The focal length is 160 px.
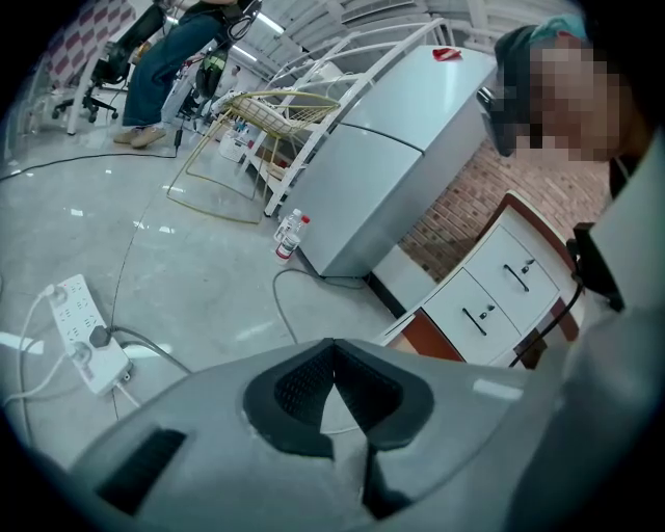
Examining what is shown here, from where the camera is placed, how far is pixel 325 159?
2.277 feet

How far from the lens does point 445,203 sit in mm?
880

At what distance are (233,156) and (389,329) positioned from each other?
80.92 inches

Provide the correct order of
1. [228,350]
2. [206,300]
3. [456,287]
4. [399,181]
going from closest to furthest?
[228,350]
[206,300]
[456,287]
[399,181]

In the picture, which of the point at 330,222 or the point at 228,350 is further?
the point at 330,222

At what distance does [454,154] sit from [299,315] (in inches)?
40.09

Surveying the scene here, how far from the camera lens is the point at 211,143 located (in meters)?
1.405

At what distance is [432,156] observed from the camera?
0.493 meters

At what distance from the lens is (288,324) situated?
432mm

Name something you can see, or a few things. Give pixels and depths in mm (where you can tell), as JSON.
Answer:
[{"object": "grey cabinet", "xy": [383, 156], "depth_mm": 519}, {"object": "white power strip", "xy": [85, 344]}]

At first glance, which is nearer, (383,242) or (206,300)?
(206,300)

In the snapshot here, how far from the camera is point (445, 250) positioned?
0.873 m

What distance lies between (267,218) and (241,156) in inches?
48.38

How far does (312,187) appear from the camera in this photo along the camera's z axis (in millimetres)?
731

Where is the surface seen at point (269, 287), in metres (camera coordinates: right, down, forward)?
(-0.211, 0.082, 0.494)

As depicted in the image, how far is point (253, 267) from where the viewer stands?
1.669 feet

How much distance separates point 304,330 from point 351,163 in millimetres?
669

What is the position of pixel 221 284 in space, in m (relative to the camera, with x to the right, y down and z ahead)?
(-0.308, 0.060, 0.378)
